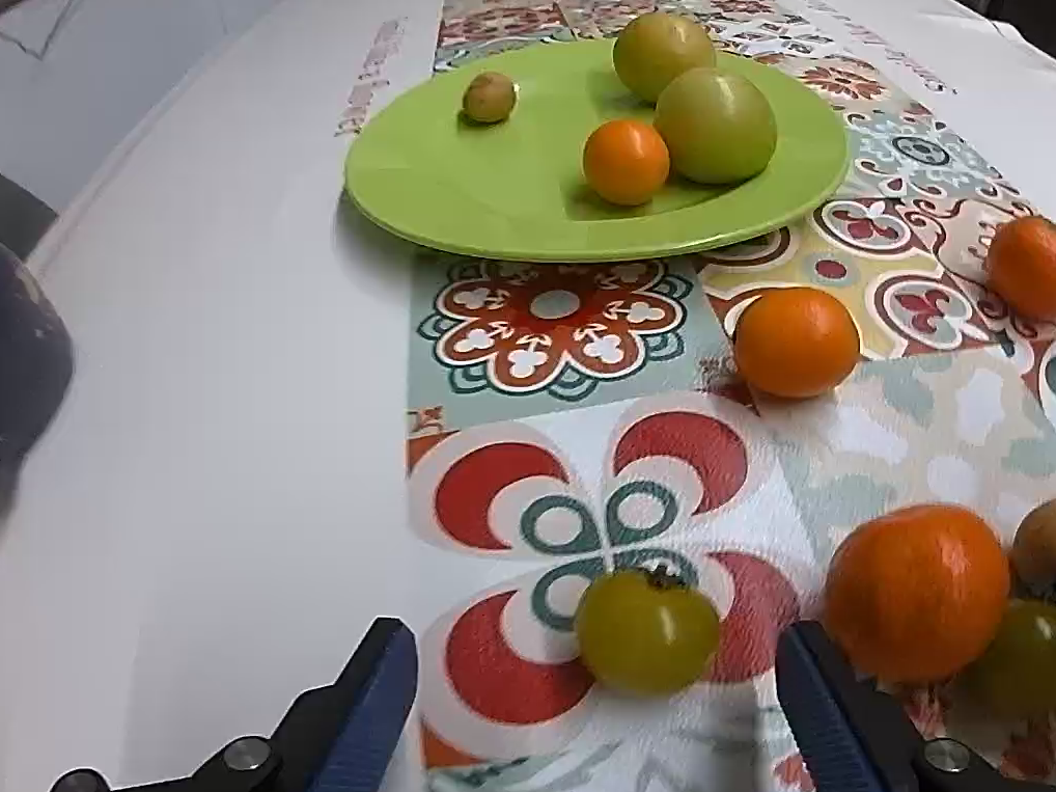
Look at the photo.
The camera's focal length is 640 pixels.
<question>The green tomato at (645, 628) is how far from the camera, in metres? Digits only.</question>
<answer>0.118</answer>
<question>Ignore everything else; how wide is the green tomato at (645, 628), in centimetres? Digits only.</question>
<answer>2.8</answer>
